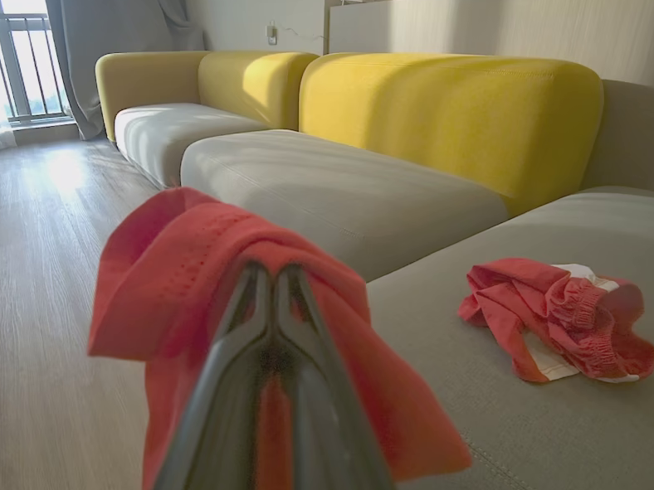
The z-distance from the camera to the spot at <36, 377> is 91.4 cm.
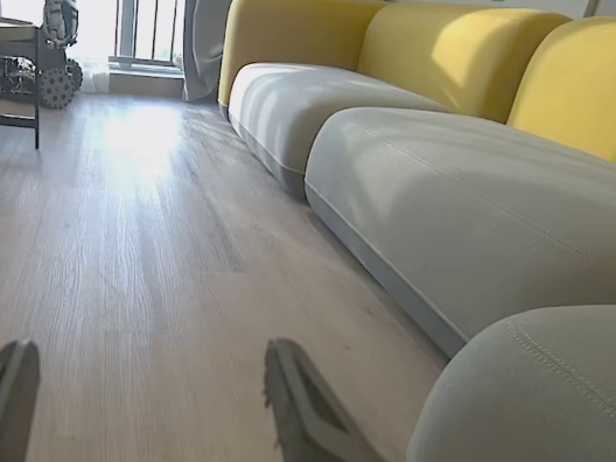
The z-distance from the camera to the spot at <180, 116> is 316.1 cm.
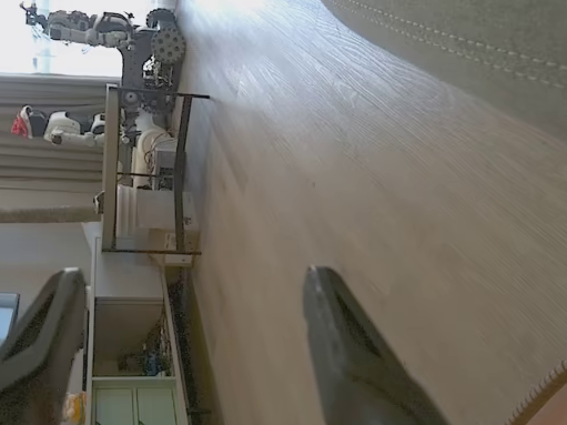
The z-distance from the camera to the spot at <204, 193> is 253.8 cm.
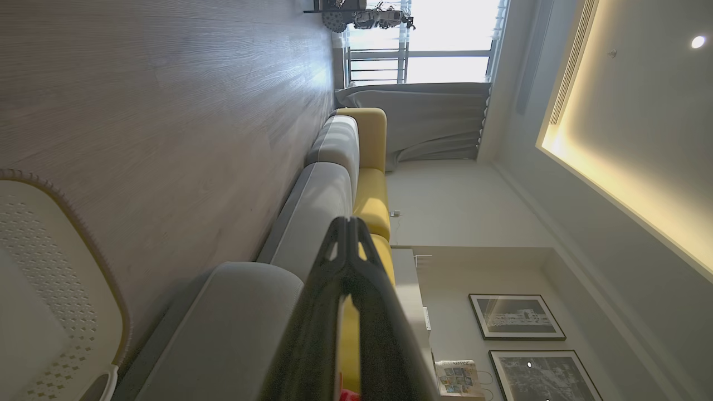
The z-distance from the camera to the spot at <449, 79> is 381.9 cm.
